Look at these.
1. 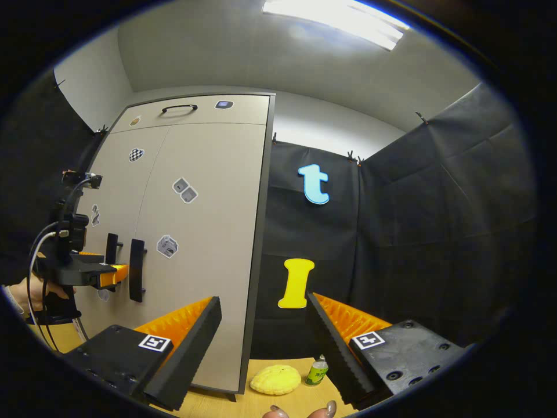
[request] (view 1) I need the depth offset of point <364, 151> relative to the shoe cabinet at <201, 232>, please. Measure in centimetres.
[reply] 106.1
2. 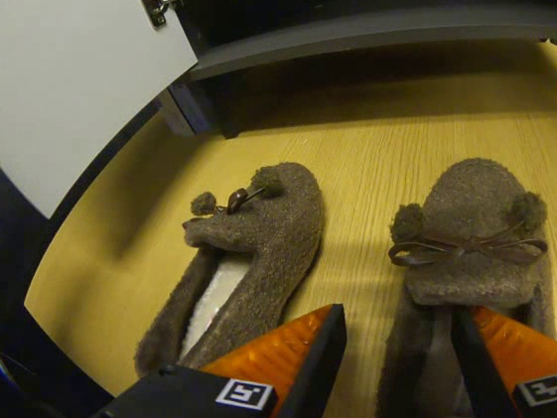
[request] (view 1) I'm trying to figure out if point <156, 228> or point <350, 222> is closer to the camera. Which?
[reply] point <156, 228>
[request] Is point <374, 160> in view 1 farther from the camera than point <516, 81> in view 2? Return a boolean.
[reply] true
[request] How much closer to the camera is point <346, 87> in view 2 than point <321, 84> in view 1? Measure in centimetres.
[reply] 100.0
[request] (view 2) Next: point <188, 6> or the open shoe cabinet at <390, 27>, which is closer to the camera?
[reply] open shoe cabinet at <390, 27>
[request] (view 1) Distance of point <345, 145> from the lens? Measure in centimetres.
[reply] 134.2
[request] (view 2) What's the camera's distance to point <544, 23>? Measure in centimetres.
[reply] 14.6
